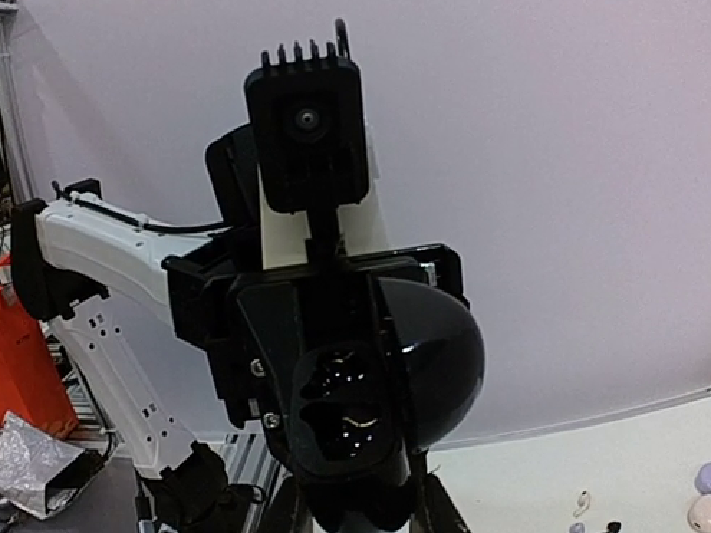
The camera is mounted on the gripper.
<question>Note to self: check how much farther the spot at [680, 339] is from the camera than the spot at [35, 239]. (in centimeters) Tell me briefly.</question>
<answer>Approximately 25.8 cm.</answer>
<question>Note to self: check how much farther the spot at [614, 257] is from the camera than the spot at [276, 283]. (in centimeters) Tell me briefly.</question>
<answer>Approximately 42.1 cm.</answer>
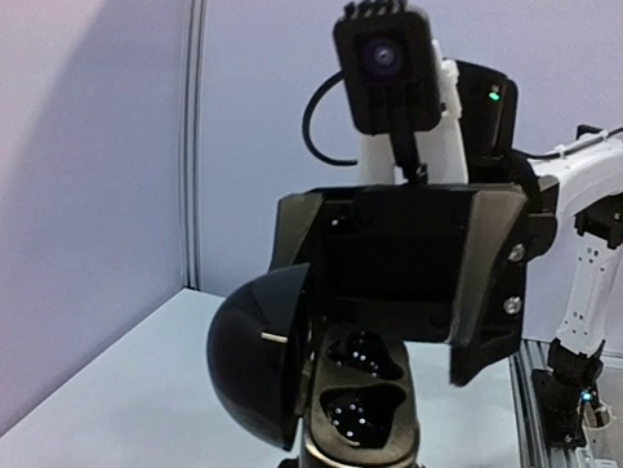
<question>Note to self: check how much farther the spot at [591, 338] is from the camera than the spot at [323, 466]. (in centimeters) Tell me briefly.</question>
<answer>Approximately 45.0 cm.</answer>
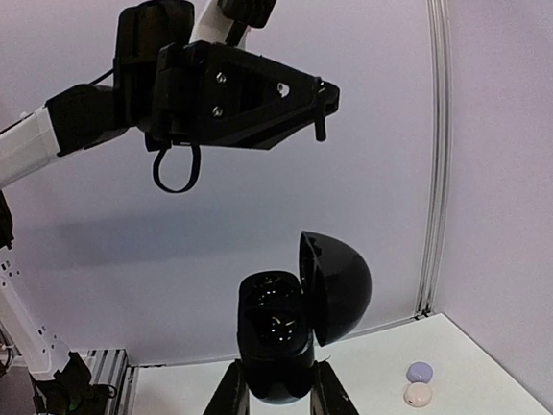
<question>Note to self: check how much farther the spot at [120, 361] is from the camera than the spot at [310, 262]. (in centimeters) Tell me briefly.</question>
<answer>Approximately 49.9 cm.</answer>
